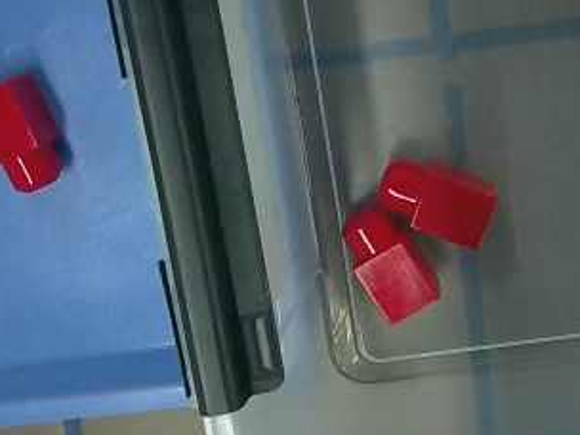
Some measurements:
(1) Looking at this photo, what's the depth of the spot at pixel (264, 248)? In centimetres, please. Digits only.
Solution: 31.9
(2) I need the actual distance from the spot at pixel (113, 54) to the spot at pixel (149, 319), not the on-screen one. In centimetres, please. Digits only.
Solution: 14.8
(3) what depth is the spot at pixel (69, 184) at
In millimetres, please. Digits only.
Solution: 492
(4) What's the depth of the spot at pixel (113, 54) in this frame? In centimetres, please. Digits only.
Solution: 47.0
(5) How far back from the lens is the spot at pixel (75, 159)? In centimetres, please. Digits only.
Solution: 48.8
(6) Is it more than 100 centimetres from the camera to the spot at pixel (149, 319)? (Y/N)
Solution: N
